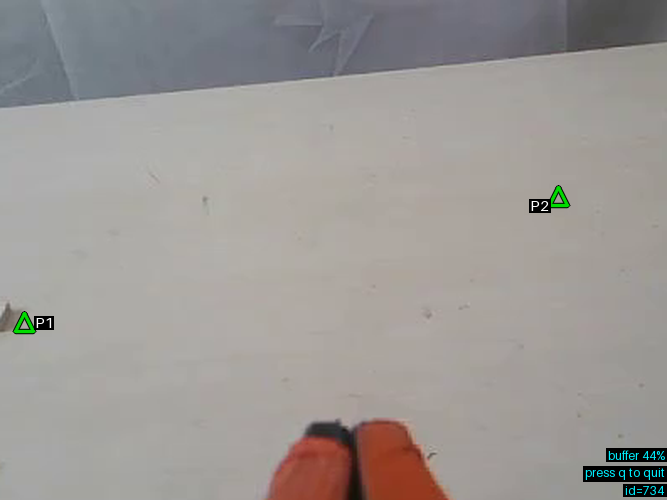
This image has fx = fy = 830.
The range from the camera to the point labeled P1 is 17.3 inches.
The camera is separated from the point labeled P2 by 19.5 inches.
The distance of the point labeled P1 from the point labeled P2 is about 12.2 inches.
